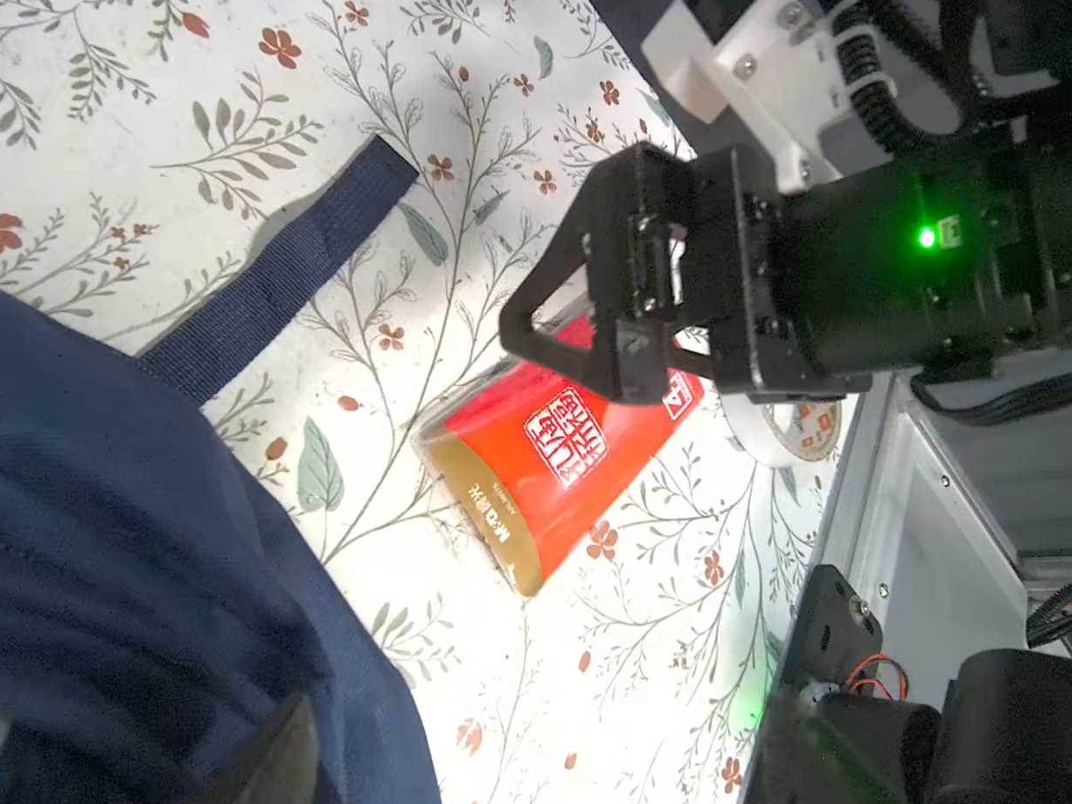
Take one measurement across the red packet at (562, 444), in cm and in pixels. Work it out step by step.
Real span ~ 8.1 cm
Edges: (487, 379), (620, 495)
Apparent span = sqrt((620 - 487)**2 + (495 - 379)**2) = 176 px
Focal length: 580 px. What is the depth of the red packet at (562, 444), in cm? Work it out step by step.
Depth = focal length * real span / apparent span = 580 * 8.1 / 176 = 26.7 cm
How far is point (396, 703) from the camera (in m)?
0.187
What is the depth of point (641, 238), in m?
0.163
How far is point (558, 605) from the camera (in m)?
0.258
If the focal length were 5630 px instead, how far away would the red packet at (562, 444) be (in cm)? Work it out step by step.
Depth = focal length * real span / apparent span = 5630 * 8.1 / 176 = 259.1 cm
